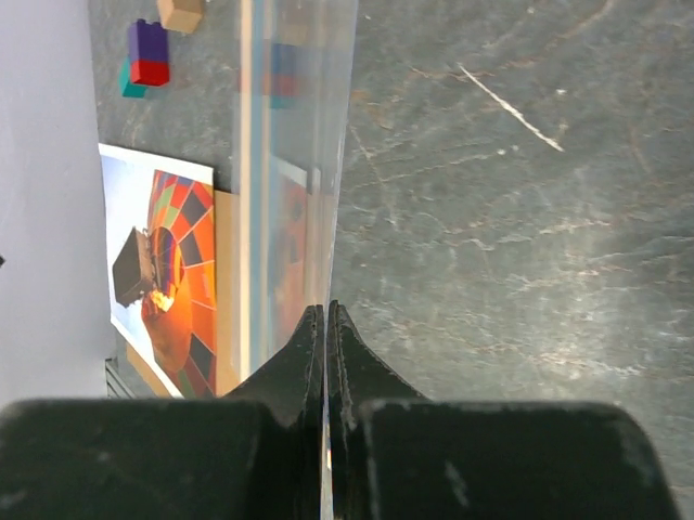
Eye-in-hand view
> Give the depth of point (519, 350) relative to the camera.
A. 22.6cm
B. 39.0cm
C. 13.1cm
A
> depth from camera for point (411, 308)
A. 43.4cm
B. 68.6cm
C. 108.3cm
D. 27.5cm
D
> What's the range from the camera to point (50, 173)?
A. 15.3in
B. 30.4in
B
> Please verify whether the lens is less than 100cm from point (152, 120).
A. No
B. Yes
B
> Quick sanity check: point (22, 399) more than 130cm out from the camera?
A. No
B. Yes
A
